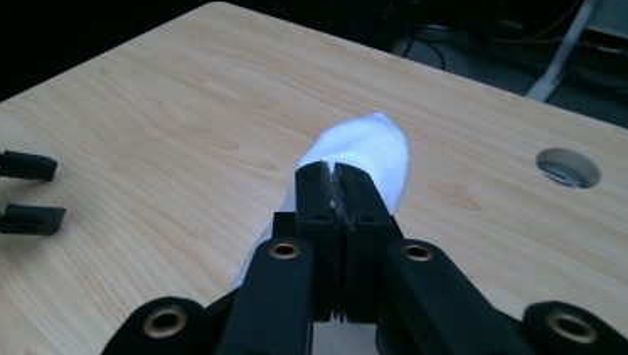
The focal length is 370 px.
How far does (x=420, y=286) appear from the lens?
2.50 inches

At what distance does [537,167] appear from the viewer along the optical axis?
33.1 cm

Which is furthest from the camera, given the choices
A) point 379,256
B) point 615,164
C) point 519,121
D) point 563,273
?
point 519,121

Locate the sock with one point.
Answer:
[367, 148]

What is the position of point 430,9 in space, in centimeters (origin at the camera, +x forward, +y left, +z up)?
(172.3, -53.7, 78.2)

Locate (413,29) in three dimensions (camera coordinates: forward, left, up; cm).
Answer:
(176.2, -47.0, 70.4)

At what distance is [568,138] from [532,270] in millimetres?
161

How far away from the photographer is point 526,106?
38.8 centimetres

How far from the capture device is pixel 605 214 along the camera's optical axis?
0.293m

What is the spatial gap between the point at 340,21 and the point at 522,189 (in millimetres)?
1334

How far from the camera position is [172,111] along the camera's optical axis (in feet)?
1.310

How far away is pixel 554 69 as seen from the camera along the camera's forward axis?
55.10 inches

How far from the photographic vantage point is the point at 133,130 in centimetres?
37.9

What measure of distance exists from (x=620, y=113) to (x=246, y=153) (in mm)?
1577

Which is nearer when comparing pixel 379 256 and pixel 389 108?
pixel 379 256

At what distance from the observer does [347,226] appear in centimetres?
8.4

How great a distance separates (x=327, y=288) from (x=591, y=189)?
321 millimetres

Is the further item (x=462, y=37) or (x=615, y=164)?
(x=462, y=37)
